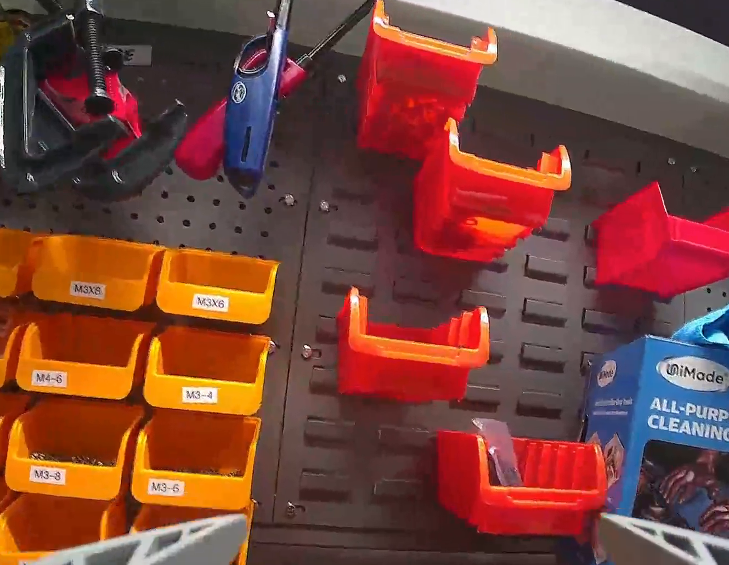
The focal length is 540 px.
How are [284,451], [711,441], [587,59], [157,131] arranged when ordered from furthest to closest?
[587,59] > [284,451] > [157,131] > [711,441]

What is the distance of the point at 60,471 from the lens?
0.391 m

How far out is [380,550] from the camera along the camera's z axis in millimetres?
483

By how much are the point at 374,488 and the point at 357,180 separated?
31.6cm

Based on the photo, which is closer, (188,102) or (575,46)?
(188,102)

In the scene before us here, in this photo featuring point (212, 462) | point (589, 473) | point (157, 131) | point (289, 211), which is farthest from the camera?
point (289, 211)

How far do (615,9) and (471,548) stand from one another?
33.99 inches

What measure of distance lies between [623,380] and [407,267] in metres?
0.249

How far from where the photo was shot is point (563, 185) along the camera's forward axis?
42.9cm

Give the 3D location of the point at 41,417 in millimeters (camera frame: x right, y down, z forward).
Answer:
(-267, 104, 421)

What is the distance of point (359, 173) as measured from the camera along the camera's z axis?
22.81 inches

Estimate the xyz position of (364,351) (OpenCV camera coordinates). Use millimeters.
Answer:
(-1, 46, 369)

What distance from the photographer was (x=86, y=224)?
0.525 meters

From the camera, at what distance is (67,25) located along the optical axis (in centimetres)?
42.6

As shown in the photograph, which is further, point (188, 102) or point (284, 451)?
point (188, 102)

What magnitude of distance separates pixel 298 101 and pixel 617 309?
0.422 metres

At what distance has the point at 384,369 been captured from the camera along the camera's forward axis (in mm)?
380

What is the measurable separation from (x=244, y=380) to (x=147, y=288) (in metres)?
0.112

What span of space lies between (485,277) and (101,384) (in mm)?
381

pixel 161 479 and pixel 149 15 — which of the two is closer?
pixel 161 479

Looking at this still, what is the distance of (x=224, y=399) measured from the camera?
1.393 ft

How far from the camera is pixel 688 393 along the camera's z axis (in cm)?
34.4

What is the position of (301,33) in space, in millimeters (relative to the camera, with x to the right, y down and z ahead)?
(-85, -332, 738)
